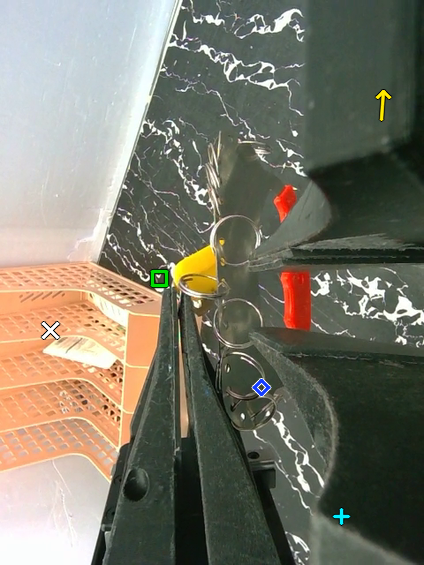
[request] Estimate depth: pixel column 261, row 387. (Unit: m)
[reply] 0.16
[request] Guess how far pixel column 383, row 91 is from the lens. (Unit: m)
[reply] 0.03
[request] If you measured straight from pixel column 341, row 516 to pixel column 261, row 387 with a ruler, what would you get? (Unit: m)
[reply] 0.13
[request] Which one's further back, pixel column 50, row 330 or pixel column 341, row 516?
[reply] pixel column 50, row 330
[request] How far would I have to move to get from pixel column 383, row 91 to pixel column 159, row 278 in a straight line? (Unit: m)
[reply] 0.55
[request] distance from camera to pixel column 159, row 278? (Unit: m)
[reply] 0.57
